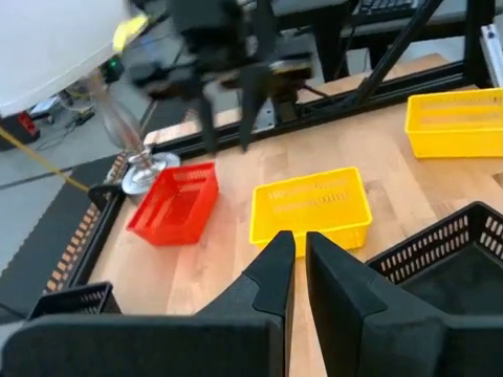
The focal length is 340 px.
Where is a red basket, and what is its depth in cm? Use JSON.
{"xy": [192, 183], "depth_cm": 63.0}
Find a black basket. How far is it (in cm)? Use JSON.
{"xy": [473, 265], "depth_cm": 37.9}
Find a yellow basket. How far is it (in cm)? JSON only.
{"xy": [452, 135], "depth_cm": 48.6}
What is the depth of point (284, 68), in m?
0.316
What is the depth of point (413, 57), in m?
0.805
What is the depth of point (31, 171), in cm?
316.0
